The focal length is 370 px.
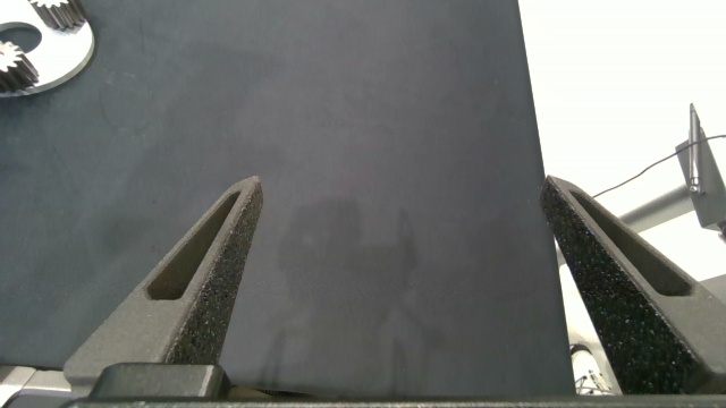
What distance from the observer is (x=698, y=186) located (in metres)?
0.600

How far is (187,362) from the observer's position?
7.3 centimetres

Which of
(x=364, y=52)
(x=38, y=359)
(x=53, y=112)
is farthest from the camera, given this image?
(x=364, y=52)

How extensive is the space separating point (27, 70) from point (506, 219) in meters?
0.497

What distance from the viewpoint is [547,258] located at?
0.391 meters

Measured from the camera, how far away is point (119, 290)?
0.303 metres

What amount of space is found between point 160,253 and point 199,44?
0.251 m

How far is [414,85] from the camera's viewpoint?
1.505 feet

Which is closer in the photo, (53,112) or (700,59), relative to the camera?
(53,112)

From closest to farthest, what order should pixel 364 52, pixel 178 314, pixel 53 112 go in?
1. pixel 178 314
2. pixel 53 112
3. pixel 364 52

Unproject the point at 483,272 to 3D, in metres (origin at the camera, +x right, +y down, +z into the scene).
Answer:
(0.117, 0.069, 0.371)

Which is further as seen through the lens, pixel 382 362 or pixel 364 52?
pixel 364 52

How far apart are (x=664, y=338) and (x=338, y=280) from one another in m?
0.286

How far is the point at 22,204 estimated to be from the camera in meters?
0.316

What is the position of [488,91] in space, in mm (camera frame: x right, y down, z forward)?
(156, -148, 478)

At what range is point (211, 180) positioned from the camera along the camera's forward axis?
358mm

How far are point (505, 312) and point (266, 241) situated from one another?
0.240 m

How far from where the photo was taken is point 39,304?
0.288 metres

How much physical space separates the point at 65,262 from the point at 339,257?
230 mm

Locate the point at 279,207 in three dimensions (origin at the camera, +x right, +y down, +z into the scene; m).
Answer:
(-0.086, 0.003, 0.359)

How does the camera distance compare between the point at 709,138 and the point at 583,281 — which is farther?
the point at 709,138

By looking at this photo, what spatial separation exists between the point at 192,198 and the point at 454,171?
274mm

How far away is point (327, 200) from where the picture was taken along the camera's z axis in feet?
1.223
